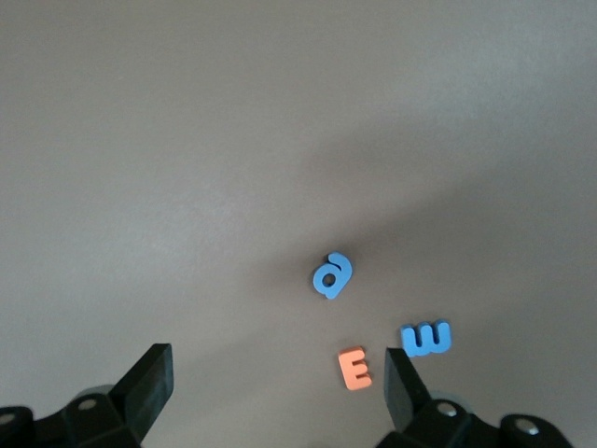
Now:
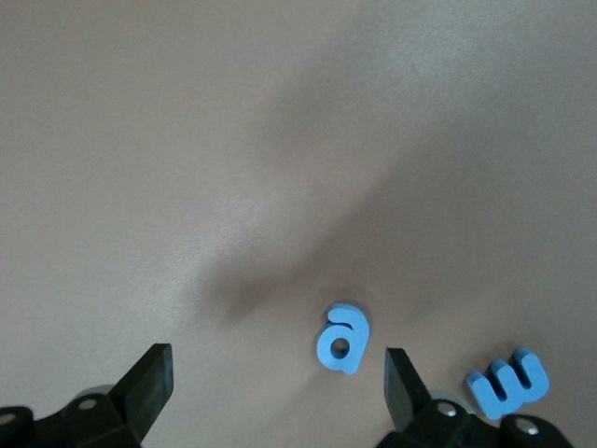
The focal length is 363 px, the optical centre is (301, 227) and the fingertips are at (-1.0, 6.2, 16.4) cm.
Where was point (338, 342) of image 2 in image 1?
[328, 276]
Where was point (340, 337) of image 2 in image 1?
[331, 273]
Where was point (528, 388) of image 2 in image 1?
[436, 344]
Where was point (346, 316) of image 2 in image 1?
[340, 260]
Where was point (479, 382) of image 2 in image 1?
[408, 330]
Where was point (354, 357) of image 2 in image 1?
[335, 289]
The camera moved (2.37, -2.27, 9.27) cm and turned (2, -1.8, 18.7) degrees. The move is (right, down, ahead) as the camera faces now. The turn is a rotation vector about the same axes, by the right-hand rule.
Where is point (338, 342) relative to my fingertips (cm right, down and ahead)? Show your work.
Same point in image 1: (328, 276)
Lens distortion: small
Corrected for the turn = (328, 276) rotated by (-2, 1.8, -18.7) degrees = (356, 276)
Parallax in y = 276 - 342 = -66 px
Pixels from centre = 276 - 227 = 49 px
Depth = (focal length × move down - pixels from centre × move ahead) / parallax = (363 × (-2.27) - 49 × 9.27) / (-66) = (-824.01 - 454.23) / (-66) = -1278.24 / (-66) = 19.4 cm
Right of the camera = (x - centre x) × depth / focal length = (338 - 301) × 19.4 / 363 = 2.0 cm
Down from the camera = (y - centre y) × depth / focal length = (342 - 227) × 19.4 / 363 = 6.1 cm
From the fingertips = (right, down, depth) - fingertips = (2.0, 6.1, 19.4) - (-1.0, 6.2, 16.4) = (3.0, -0.1, 3.0) cm
Between the fingers? no
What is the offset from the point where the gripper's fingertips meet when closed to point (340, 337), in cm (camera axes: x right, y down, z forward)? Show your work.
Same point in image 1: (331, 273)
Lens distortion: small
Corrected for the turn = (331, 273) rotated by (-2, 1.8, -18.7) degrees = (358, 272)
Parallax in y = 272 - 337 = -65 px
Pixels from centre = 272 - 227 = 45 px
Depth = (focal length × move down - pixels from centre × move ahead) / parallax = (363 × (-2.27) - 45 × 9.27) / (-65) = (-824.01 - 417.15) / (-65) = -1241.16 / (-65) = 19.1 cm
Right of the camera = (x - centre x) × depth / focal length = (340 - 301) × 19.1 / 363 = 2.1 cm
Down from the camera = (y - centre y) × depth / focal length = (337 - 227) × 19.1 / 363 = 5.8 cm
From the fingertips = (right, down, depth) - fingertips = (2.1, 5.8, 19.1) - (-1.0, 6.2, 16.4) = (3.1, -0.4, 2.7) cm
Between the fingers? no
